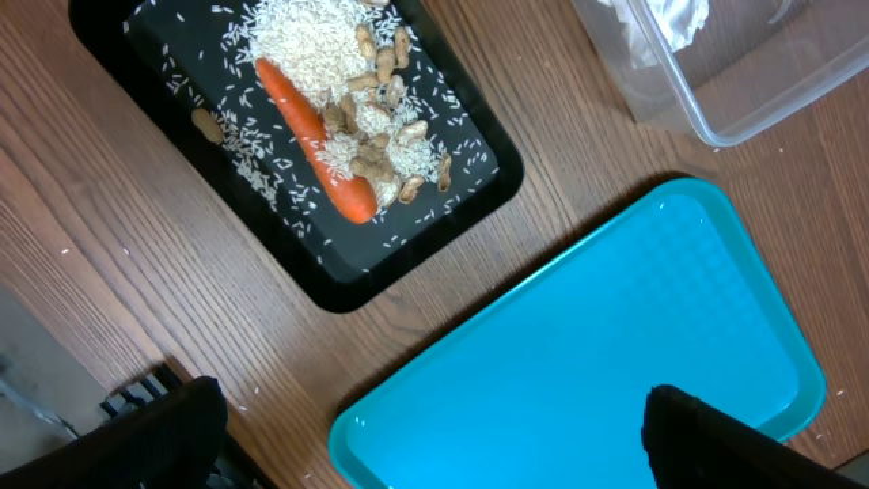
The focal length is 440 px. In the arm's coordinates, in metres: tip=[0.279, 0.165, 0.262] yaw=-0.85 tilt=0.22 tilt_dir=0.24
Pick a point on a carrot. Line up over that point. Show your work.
Carrot: at (350, 194)
Spot straight below the gripper: (401, 202)
Error right in the picture ≈ -0.037 m
Error up in the picture ≈ 0.009 m
Picture right, in the arm's axes = (cos(yaw), sin(yaw)) = (cos(-0.85), sin(-0.85)) = (0.660, -0.751)
Picture up, in the arm's axes = (-sin(yaw), cos(yaw)) = (0.751, 0.660)
Move = error right * picture right + error up * picture up = -0.037 * (0.660, -0.751) + 0.009 * (0.751, 0.660) = (-0.018, 0.034) m
Goal = tip + move = (0.279, 0.165) + (-0.018, 0.034) = (0.261, 0.199) m
Length of the move = sqrt((-0.018)^2 + 0.034^2) = 0.038 m
Already lined up (within 0.02 m)? 0.038 >= 0.02, so no
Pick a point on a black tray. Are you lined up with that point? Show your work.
Black tray: at (345, 270)
Spot straight below the gripper: (401, 202)
Error right in the picture ≈ -0.047 m
Error up in the picture ≈ -0.058 m
Picture right, in the arm's axes = (cos(yaw), sin(yaw)) = (cos(-0.85), sin(-0.85)) = (0.660, -0.751)
Picture up, in the arm's axes = (-sin(yaw), cos(yaw)) = (0.751, 0.660)
Move = error right * picture right + error up * picture up = -0.047 * (0.660, -0.751) + (-0.058) * (0.751, 0.660) = (-0.075, -0.003) m
Goal = tip + move = (0.279, 0.165) + (-0.075, -0.003) = (0.204, 0.162) m
Length of the move = sqrt((-0.075)^2 + (-0.003)^2) = 0.075 m
Lined up (within 0.02 m)? 0.075 >= 0.02, so no
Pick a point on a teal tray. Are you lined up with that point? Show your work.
Teal tray: at (653, 310)
Spot straight below the gripper: (401, 202)
Error right in the picture ≈ 0.227 m
Error up in the picture ≈ -0.101 m
Picture right, in the arm's axes = (cos(yaw), sin(yaw)) = (cos(-0.85), sin(-0.85)) = (0.660, -0.751)
Picture up, in the arm's axes = (-sin(yaw), cos(yaw)) = (0.751, 0.660)
Move = error right * picture right + error up * picture up = 0.227 * (0.660, -0.751) + (-0.101) * (0.751, 0.660) = (0.074, -0.237) m
Goal = tip + move = (0.279, 0.165) + (0.074, -0.237) = (0.353, -0.072) m
Length of the move = sqrt(0.074^2 + (-0.237)^2) = 0.248 m
Lined up (within 0.02 m)? 0.248 >= 0.02, so no
